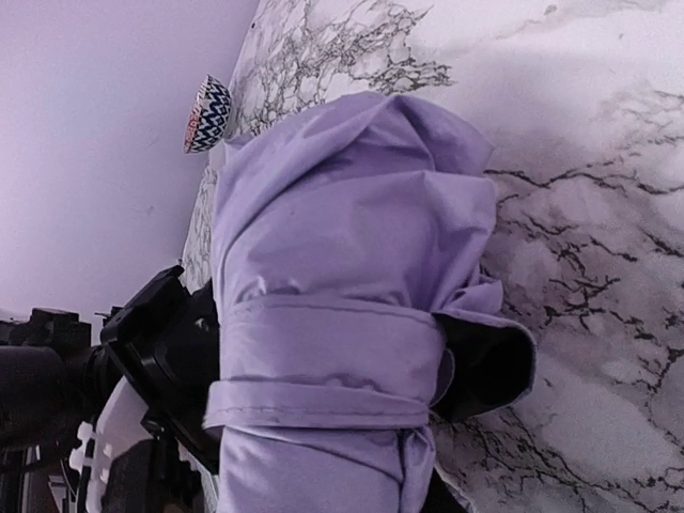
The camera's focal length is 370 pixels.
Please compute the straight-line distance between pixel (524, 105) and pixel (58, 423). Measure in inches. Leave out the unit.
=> 9.9
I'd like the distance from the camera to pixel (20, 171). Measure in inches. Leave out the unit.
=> 20.3
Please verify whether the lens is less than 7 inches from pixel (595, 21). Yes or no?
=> yes
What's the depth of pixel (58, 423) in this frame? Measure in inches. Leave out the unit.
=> 5.4
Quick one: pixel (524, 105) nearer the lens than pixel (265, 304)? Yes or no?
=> no
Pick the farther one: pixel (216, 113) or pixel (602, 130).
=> pixel (216, 113)
